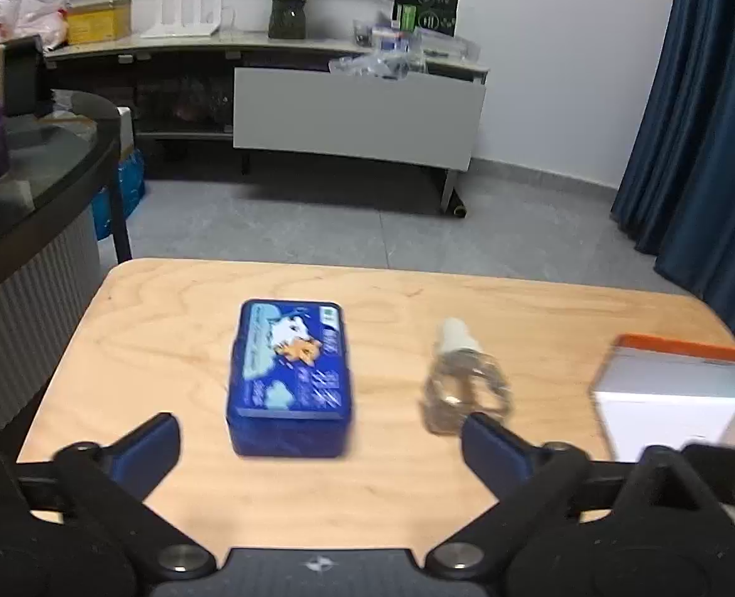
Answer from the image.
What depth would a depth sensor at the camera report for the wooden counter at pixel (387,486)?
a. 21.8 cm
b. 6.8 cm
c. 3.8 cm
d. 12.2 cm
a.
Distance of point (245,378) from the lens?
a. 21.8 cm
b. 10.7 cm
a.
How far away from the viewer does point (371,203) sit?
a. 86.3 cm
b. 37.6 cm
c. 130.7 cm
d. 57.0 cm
c.
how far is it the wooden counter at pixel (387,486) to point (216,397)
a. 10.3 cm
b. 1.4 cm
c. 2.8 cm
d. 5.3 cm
a.
